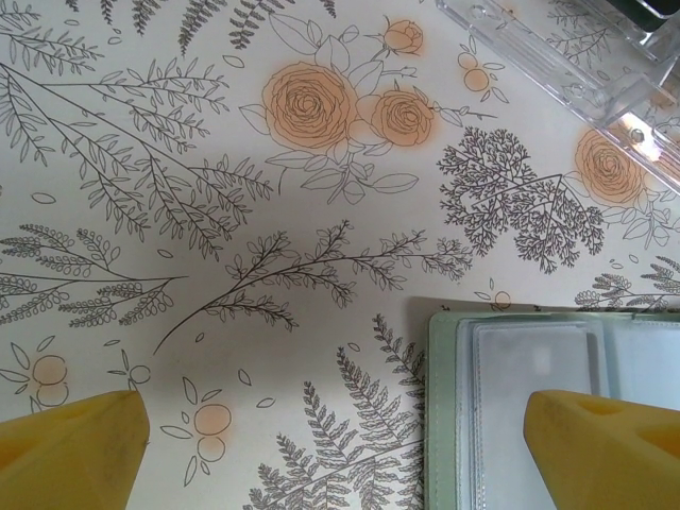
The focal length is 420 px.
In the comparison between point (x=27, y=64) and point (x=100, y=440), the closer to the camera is point (x=100, y=440).
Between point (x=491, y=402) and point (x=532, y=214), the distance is 0.085 m.
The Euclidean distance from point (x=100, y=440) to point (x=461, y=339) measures 0.124 m.
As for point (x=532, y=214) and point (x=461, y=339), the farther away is point (x=532, y=214).
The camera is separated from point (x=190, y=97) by 0.166 m.
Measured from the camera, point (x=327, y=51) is 0.180 m away.
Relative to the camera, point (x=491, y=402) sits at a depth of 0.158 m.
